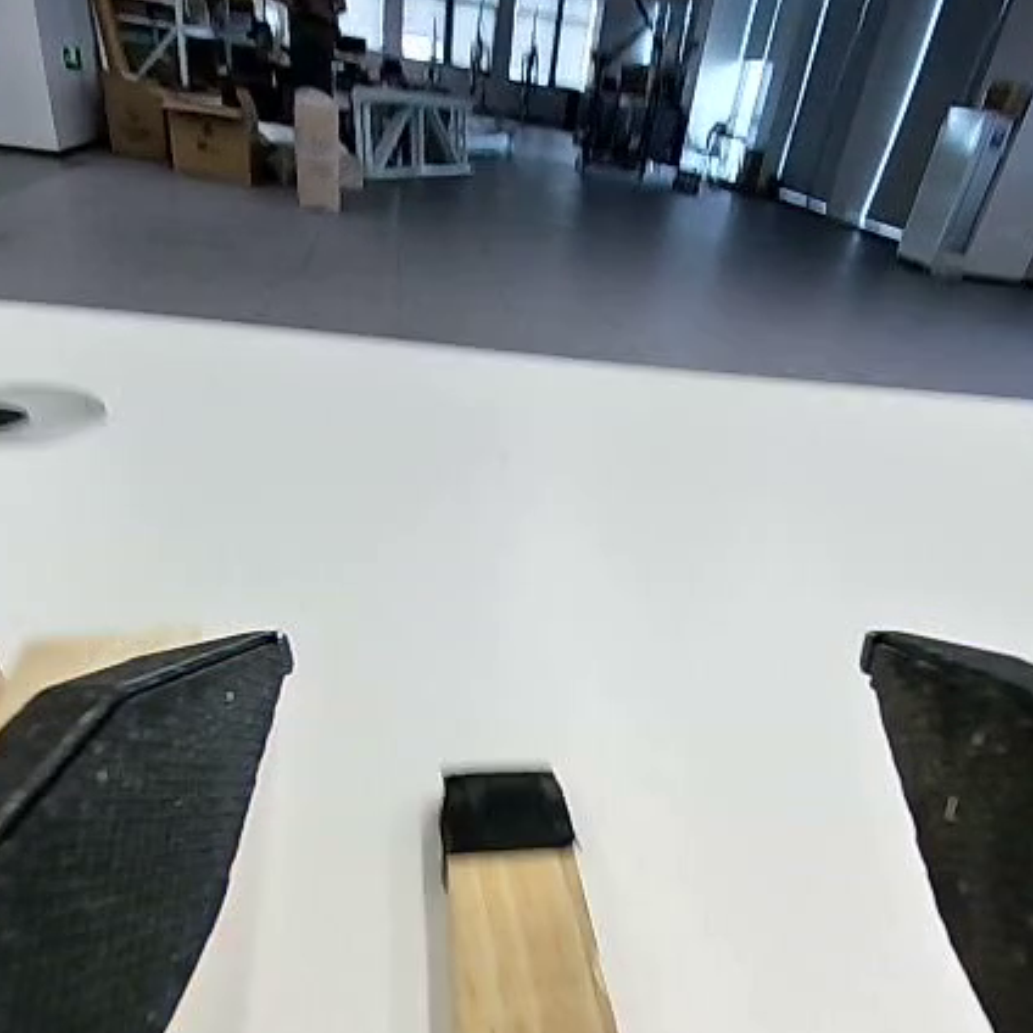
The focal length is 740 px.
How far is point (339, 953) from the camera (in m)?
0.137
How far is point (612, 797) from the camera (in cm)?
17.7
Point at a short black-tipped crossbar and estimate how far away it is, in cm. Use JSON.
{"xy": [517, 953], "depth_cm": 12.9}
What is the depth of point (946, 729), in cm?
7.9
